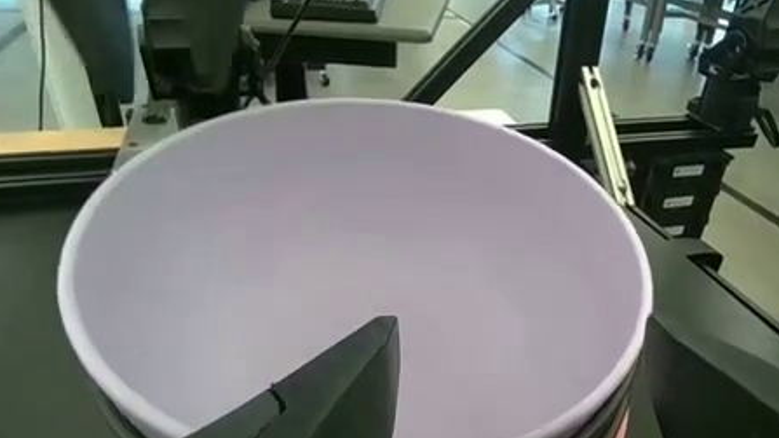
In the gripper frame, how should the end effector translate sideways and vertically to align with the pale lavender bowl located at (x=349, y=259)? left 0.057 m, down 0.021 m
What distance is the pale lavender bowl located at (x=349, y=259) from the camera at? 0.212 m
